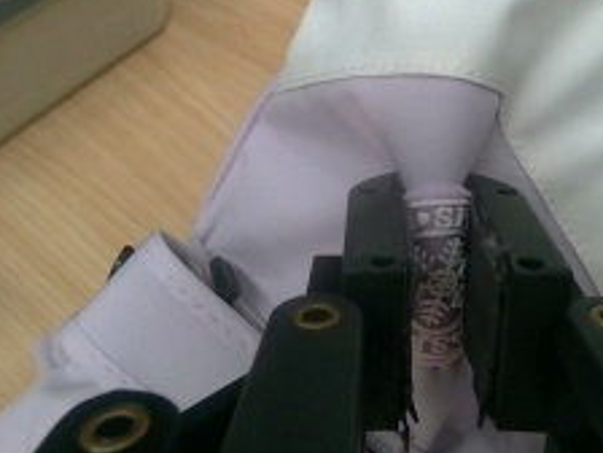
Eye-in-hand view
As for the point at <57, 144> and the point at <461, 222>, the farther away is the point at <57, 144>.
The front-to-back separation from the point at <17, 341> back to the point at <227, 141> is 5.2 cm.
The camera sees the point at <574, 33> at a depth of 10.9 cm.
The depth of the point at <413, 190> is 10.4 cm.
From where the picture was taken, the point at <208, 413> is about 6.5 cm away.
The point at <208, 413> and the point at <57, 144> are 36.7 cm apart.
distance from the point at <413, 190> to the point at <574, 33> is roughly 4.7 cm
